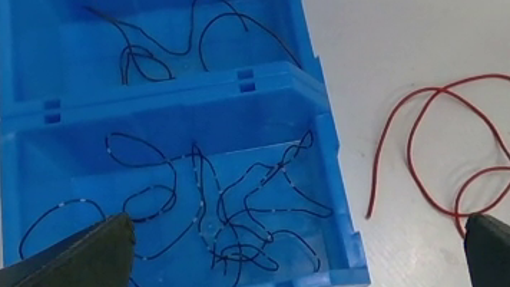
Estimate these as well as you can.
(1) Robot, how far are your fingertips from the blue bin at column 222, row 172?
A) 34.5 cm
B) 64.5 cm
C) 120.4 cm
Solution: A
